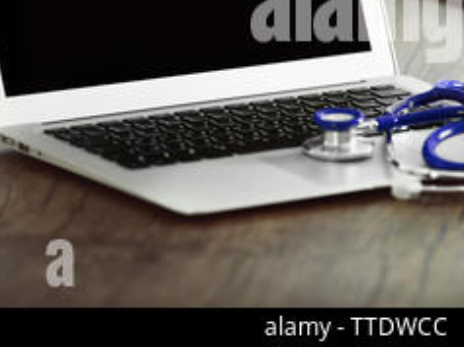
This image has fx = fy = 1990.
Where along the depth axis is the laptop keyboard, counting from the camera? Give it in centimeters. Roughly is fine. Say it as you would aloud. One hundred twenty-nine centimetres.
In this picture, how far from the camera is the blue stethoscope at (425, 112)? Give it in centimeters. Roughly is fine. Say it as you would aloud. One hundred twenty-seven centimetres.
Compute the depth of the stethoscope chest piece in camera coordinates. Give it in centimeters. Roughly is fine. Say it as you would aloud. One hundred twenty-four centimetres.
Distance of the spot at pixel (89, 126) from the lens? Give it in centimeters. Roughly is fine. Say it as you would aloud. One hundred twenty-nine centimetres.
What depth does the camera see the spot at pixel (116, 61) at? Give it in centimeters. Roughly is fine. Say it as you would aloud. One hundred thirty-three centimetres.
